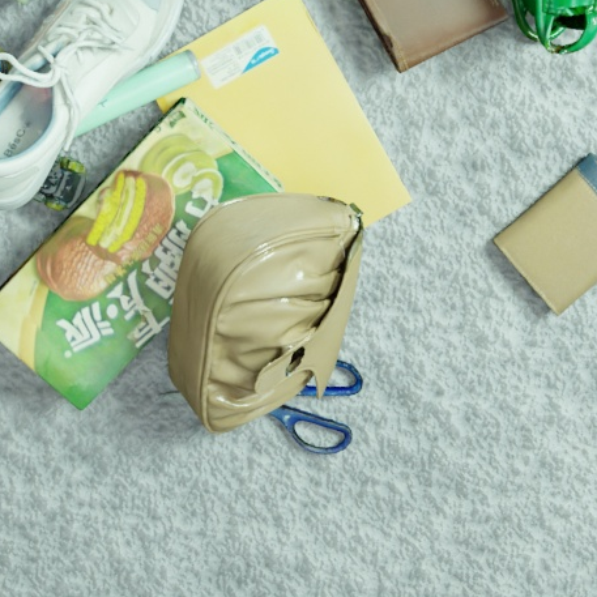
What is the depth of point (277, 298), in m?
0.86
